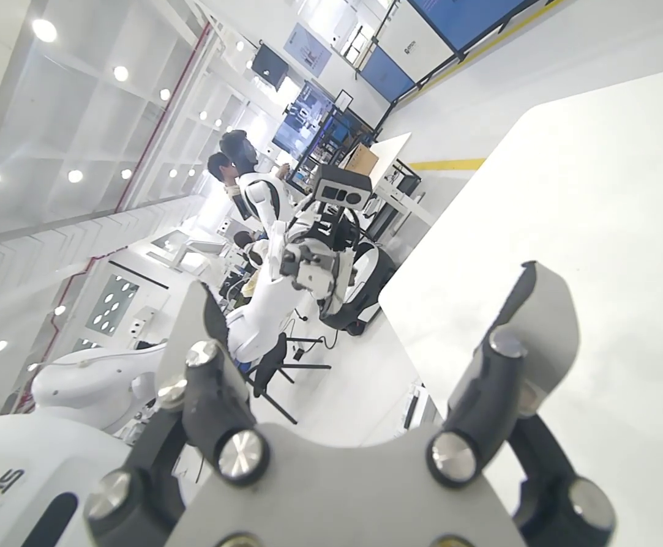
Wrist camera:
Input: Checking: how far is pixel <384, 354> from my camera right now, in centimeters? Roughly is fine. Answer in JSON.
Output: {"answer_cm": 176}
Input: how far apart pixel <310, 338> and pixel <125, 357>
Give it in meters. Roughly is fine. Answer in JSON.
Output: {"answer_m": 2.69}
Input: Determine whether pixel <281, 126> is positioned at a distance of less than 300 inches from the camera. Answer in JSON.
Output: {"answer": true}
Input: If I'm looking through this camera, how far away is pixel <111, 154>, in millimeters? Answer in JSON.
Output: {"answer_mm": 5341}
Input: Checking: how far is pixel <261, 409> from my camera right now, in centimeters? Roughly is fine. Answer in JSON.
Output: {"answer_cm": 330}
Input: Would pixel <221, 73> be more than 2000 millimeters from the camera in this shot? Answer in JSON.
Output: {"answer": true}
